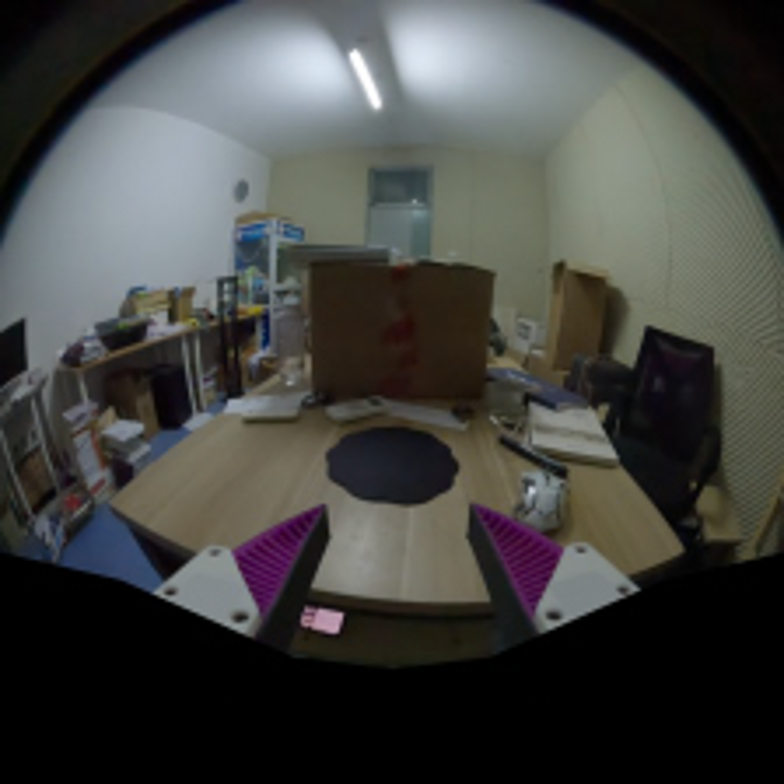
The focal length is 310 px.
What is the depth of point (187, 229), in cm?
220.7
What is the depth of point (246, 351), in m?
2.993
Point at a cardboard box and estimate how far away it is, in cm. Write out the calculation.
Pixel: (414, 330)
Edge pixels: (313, 330), (488, 330)
Span in pixels = 488 − 313 = 175 px
Actual span ≈ 39.6 cm
Distance = focal length × actual span ÷ span in pixels = 310 × 39.6 ÷ 175 = 70.1 cm
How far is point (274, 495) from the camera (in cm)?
36.2
